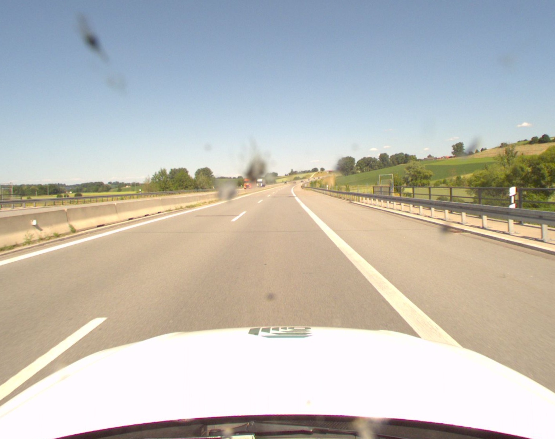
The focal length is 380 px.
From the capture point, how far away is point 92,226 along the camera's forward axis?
13769mm

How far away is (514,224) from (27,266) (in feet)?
42.4

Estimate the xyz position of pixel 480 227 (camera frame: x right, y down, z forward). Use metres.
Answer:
(6.17, 0.21, 11.77)

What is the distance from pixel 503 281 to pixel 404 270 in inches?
57.8

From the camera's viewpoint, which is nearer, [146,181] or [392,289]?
[392,289]

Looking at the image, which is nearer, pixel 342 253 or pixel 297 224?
pixel 342 253

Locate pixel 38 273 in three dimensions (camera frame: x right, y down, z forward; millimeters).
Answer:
(-4318, 948, 7010)

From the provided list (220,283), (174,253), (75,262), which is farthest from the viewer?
(174,253)

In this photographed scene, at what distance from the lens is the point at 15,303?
204 inches

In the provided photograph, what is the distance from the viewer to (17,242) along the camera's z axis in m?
9.93

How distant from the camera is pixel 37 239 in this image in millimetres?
10667

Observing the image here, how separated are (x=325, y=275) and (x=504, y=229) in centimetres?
731

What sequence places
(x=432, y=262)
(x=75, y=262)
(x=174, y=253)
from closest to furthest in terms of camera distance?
(x=432, y=262) → (x=75, y=262) → (x=174, y=253)

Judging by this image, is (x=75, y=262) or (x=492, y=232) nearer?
(x=75, y=262)

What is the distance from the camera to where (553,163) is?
77.5 meters

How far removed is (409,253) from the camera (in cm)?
838

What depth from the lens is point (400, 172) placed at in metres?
41.7

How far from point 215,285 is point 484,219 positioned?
36.7 ft

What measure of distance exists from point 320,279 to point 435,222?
30.5ft

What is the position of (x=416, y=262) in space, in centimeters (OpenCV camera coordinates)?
(263, 79, 741)

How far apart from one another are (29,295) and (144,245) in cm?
447

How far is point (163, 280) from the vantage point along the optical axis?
6.35m

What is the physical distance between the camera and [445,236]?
10874 millimetres
